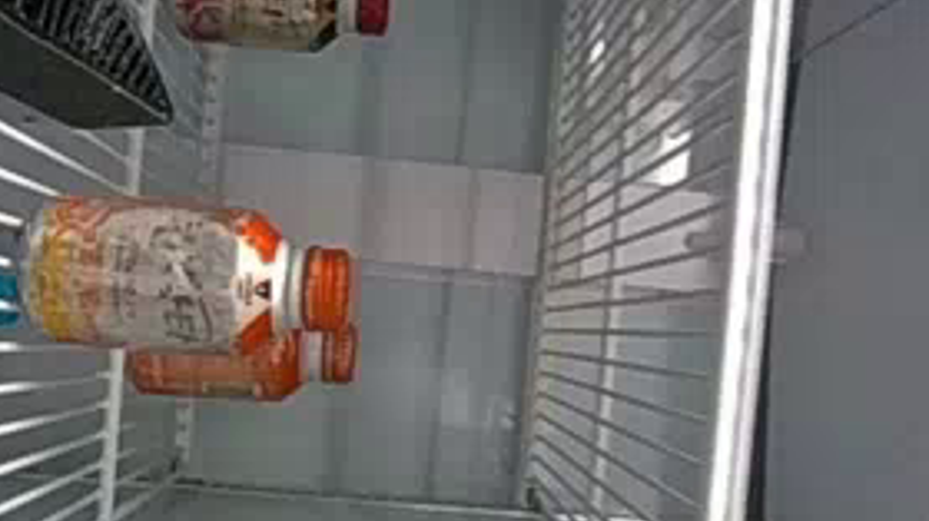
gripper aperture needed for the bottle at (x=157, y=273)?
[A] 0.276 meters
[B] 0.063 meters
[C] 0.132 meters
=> B
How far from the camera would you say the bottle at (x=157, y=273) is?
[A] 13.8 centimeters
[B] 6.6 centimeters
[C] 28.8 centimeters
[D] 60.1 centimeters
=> C
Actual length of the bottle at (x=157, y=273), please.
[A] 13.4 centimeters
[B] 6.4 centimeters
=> A
